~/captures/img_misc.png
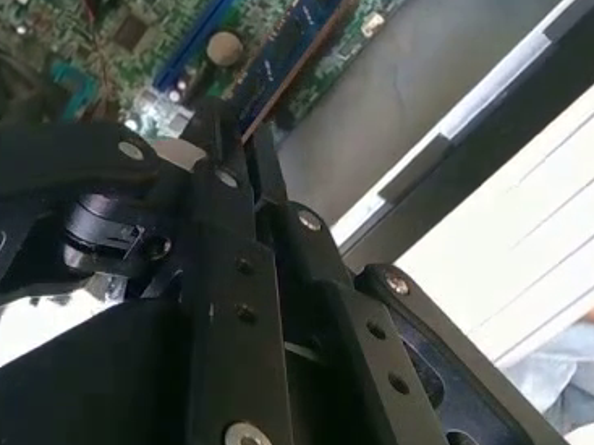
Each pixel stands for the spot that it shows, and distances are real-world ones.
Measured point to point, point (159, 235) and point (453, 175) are 15 cm apart.
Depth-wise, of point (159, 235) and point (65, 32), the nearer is point (159, 235).
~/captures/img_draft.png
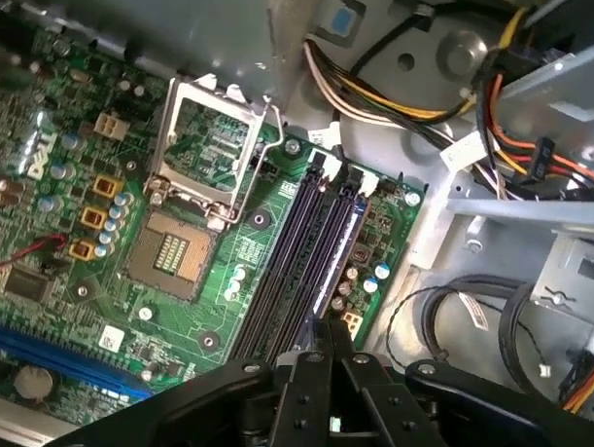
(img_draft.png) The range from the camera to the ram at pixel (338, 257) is 19 cm.
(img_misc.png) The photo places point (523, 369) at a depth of 81 cm.
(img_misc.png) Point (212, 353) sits 7 cm from the camera.
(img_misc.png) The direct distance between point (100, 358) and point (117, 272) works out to 3 cm.
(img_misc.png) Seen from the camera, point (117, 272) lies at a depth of 11 cm.
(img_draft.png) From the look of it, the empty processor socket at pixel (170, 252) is 21 cm from the camera.
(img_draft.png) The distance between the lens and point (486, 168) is 20 cm.
